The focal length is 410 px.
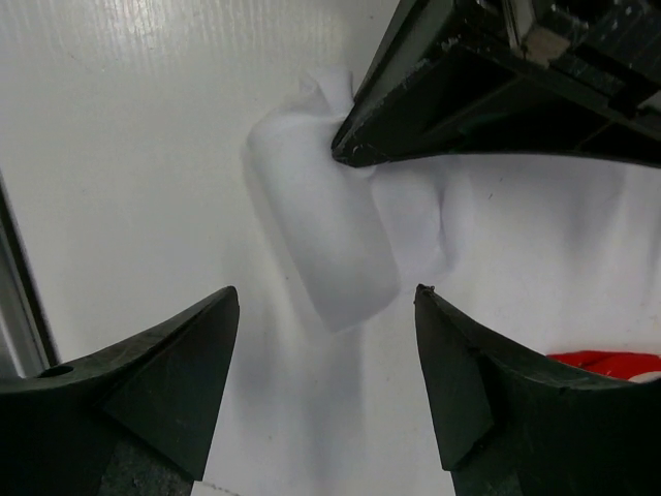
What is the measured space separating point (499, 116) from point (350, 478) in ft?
0.733

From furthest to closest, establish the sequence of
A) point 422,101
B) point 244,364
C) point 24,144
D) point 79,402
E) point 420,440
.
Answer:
point 420,440, point 244,364, point 24,144, point 422,101, point 79,402

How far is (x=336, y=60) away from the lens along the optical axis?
0.173 m

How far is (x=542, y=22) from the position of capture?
75 millimetres

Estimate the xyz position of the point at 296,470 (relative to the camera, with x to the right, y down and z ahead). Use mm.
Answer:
(-25, 133, 238)

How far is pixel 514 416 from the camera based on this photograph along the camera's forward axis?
6.3 centimetres

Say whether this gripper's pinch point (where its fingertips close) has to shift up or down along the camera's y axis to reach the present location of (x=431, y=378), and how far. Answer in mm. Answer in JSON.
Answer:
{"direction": "down", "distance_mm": 22}

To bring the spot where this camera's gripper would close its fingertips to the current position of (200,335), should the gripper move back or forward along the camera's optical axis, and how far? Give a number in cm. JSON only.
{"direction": "back", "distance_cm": 3.8}

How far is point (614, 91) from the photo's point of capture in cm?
10.3

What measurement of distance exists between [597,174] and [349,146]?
0.145 metres

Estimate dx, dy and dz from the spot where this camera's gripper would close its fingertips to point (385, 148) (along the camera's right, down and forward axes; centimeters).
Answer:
(2.3, -5.6, 0.6)

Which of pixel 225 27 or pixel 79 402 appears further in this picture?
pixel 225 27

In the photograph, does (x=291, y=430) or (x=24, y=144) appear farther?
(x=291, y=430)

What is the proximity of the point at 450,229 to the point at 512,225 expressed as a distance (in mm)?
35

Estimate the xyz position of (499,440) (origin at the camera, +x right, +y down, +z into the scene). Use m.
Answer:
(0.028, 0.034, 0.070)

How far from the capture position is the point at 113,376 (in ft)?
0.238

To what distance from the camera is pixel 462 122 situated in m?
0.137

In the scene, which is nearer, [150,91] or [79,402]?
[79,402]

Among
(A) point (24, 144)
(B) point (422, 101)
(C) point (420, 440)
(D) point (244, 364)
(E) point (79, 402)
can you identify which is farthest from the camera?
(C) point (420, 440)

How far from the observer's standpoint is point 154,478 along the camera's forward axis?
8.5cm

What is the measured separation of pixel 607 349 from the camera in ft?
0.831

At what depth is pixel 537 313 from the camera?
0.235 metres

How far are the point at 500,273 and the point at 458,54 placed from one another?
14.7cm

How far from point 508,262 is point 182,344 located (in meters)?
0.180

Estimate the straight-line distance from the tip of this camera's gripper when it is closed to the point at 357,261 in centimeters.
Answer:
4.7

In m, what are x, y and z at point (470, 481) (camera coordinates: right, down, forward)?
(0.029, 0.051, 0.087)
